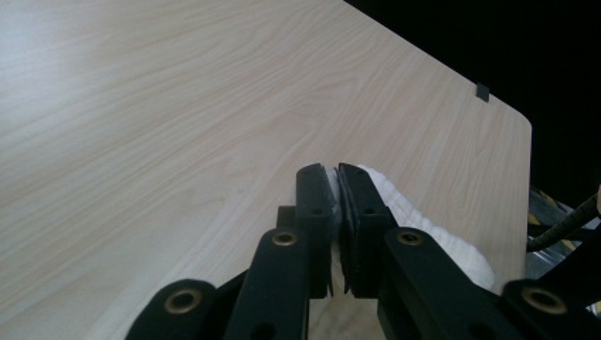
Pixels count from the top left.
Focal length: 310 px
Q: What is the depth value of the spot at (51, 150), in metres? Return JSON.
A: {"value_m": 0.200}
Q: Tell me how far into the scene the spot at (496, 238) sits, measured from the camera. Use metres. Return JSON.
A: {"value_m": 0.286}
Q: When you look at this photo, can you tell me which of the two, the spot at (322, 78) or the spot at (488, 225), is positioned farther away from the camera that took it? Return JSON.
A: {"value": "spot at (322, 78)"}
Q: depth of the spot at (478, 218)
Use metres. Return JSON.
A: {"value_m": 0.294}
Q: From this vantage point, how far off is the spot at (24, 244), in metres? Return JSON.
A: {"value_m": 0.165}
Q: At what distance from the camera does the spot at (155, 17) appear, in metres? Return JSON.
A: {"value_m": 0.322}
Q: What is the Euclidean distance between the spot at (155, 17) and the spot at (322, 78), in metres? Return JSON.
A: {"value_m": 0.189}
